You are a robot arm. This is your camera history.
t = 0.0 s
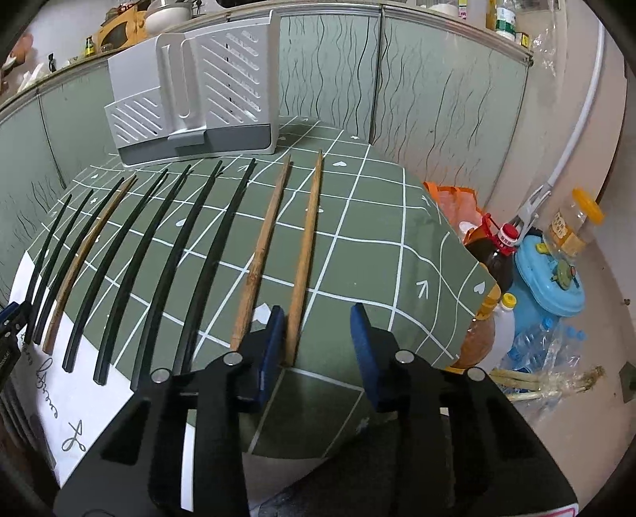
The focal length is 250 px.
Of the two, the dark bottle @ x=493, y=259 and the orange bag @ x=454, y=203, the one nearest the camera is the dark bottle.
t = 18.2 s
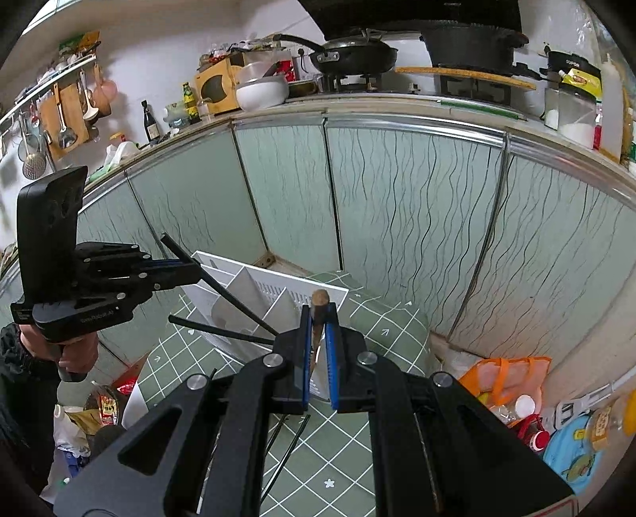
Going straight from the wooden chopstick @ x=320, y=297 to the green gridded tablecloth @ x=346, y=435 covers 29 cm.
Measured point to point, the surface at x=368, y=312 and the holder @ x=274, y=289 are 21 cm apart.
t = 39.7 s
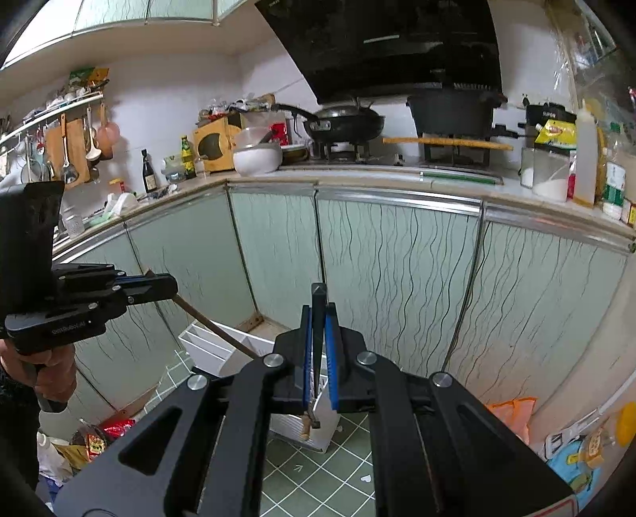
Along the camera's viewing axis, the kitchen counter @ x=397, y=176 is 55 cm out.
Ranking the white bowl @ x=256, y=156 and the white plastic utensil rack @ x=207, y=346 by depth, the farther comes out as the white bowl.
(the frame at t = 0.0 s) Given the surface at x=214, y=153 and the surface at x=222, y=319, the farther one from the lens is the surface at x=214, y=153.
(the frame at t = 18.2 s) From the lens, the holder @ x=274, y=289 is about 31 cm away.
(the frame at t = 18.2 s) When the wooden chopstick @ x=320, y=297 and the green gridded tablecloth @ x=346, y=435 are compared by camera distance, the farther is the green gridded tablecloth.
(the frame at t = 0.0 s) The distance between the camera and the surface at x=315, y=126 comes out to 36 cm.
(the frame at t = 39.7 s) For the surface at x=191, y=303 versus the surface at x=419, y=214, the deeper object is the surface at x=191, y=303.
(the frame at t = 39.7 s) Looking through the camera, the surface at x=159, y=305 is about 80 cm away.
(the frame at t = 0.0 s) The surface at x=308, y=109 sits 63 cm from the camera.
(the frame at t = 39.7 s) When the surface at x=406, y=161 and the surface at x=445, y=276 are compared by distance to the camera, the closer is the surface at x=445, y=276.
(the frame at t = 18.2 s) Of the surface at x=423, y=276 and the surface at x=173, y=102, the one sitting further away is the surface at x=173, y=102.
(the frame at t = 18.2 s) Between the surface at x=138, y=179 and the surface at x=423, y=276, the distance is 96 cm.
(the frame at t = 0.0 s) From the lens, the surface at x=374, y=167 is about 26 cm away.
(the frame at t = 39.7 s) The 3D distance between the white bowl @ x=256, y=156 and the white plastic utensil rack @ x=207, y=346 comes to 68 cm.
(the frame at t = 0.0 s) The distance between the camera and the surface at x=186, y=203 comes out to 20 cm.
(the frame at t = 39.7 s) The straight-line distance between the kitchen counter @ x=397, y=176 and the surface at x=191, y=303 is 90 cm.
